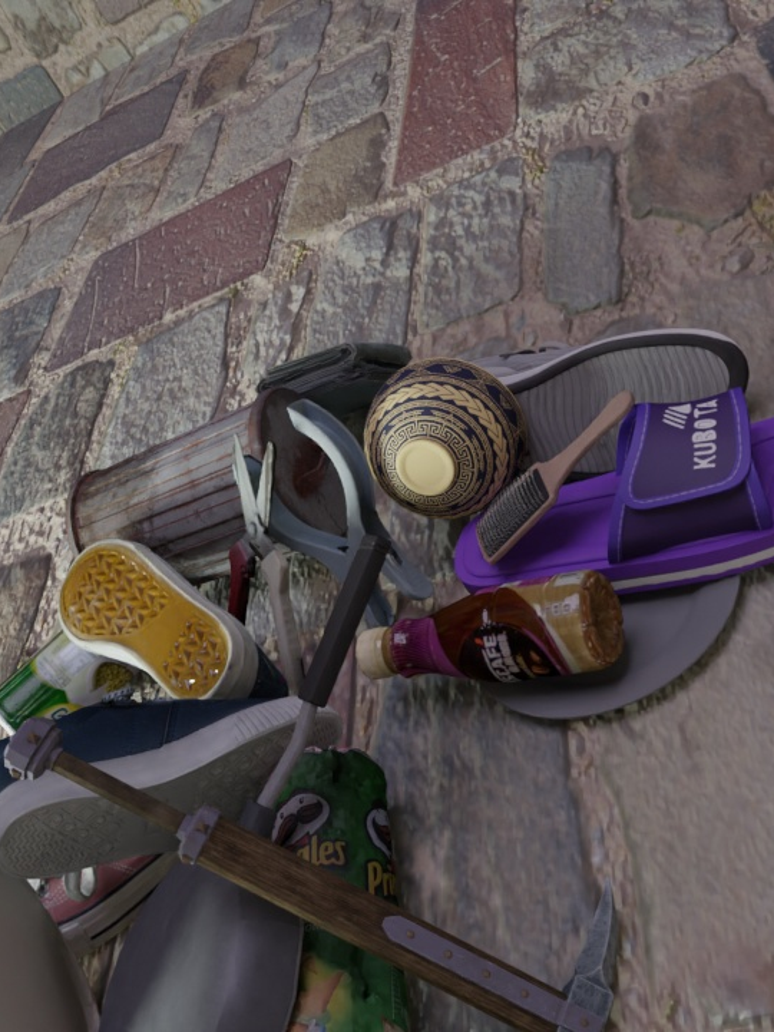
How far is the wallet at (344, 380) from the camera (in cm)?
110.6
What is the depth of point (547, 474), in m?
0.808
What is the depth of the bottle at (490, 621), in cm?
80.2
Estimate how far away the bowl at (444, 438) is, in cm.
89.2
